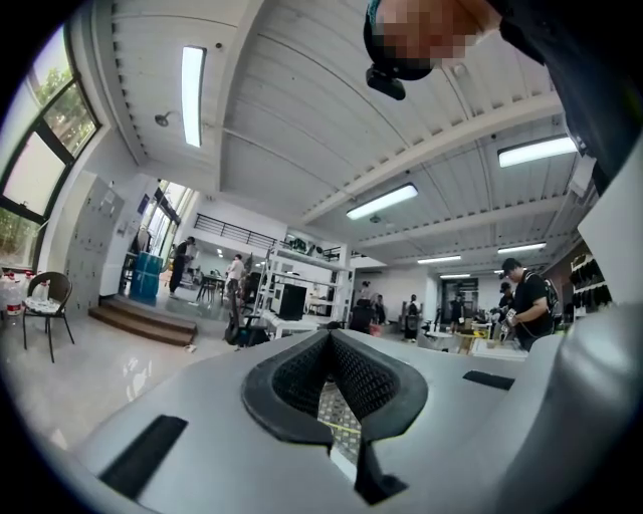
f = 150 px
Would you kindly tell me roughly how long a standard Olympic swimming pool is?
50 metres

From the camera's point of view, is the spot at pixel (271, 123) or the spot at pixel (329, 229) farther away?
spot at pixel (329, 229)

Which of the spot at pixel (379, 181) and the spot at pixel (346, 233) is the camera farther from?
spot at pixel (346, 233)

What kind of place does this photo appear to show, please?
It shows a spacious indoor workspace where several people are standing around.

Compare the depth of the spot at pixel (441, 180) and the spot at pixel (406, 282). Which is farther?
spot at pixel (406, 282)

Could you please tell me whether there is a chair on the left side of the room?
Yes, there is a chair on the left side, near the windows.

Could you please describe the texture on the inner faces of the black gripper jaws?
A raised, grid-like texture

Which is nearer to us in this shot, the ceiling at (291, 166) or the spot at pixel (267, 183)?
ceiling at (291, 166)

